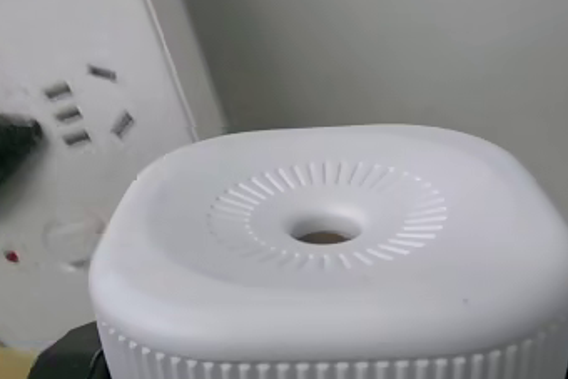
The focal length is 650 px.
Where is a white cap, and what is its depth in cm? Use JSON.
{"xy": [334, 306], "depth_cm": 6.2}
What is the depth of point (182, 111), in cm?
16.8
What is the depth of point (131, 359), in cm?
6.8
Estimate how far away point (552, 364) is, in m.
0.067
